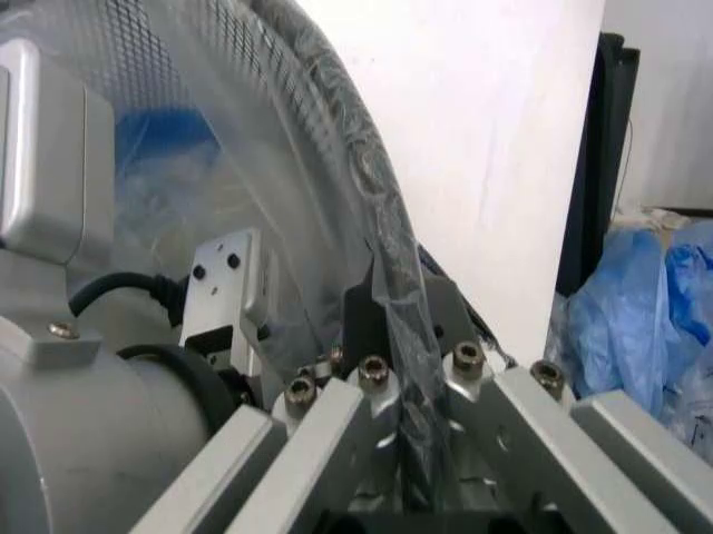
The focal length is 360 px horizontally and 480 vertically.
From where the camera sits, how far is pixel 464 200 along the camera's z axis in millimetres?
430

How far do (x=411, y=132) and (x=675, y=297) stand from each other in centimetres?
56.7

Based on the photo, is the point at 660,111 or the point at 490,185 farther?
the point at 660,111

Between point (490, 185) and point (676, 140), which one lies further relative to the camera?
point (676, 140)

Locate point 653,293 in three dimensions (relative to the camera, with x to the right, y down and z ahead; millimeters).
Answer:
(517, 28, 602)

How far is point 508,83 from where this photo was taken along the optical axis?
40.6cm

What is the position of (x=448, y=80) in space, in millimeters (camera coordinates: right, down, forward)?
(108, -158, 395)

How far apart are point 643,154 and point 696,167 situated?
0.245 metres

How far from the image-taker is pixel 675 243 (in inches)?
26.67

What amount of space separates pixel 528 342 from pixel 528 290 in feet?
0.188

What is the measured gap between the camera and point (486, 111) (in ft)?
1.343

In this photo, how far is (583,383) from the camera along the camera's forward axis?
655mm

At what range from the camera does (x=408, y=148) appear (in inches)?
15.97

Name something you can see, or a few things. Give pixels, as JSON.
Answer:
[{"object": "film", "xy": [223, 167]}]

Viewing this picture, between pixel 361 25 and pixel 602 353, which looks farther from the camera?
pixel 602 353

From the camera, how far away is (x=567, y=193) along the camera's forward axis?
0.449m

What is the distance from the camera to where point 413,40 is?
380mm

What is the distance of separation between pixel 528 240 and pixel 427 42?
22.5 cm
